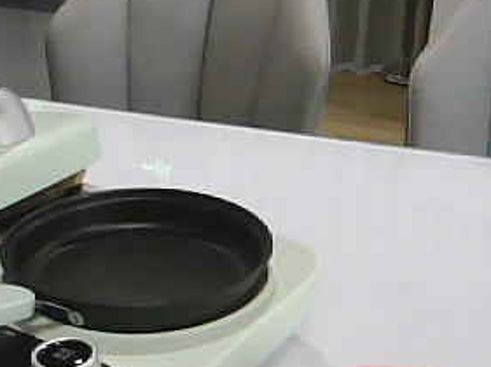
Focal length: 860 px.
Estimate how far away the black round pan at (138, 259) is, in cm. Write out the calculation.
Physical span ≈ 15.5 cm
Edges: (0, 261), (268, 261)
Span in pixels = 268 - 0 = 268 px
Depth = focal length · physical span / span in pixels = 860 · 15.5 / 268 = 49.7 cm
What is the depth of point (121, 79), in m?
1.429
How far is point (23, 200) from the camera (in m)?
0.567
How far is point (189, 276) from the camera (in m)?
0.520
